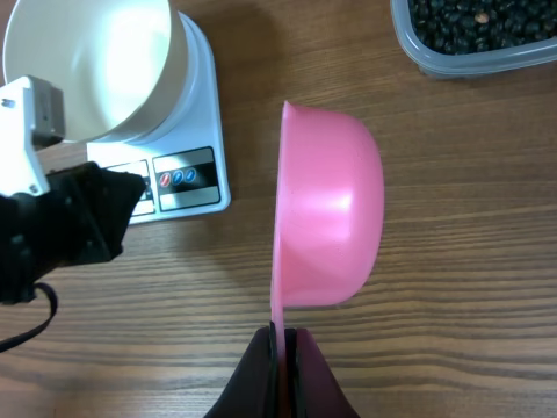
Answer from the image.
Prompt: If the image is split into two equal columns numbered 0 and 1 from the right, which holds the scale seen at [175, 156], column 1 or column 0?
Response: column 1

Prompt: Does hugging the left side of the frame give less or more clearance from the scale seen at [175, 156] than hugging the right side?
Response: less

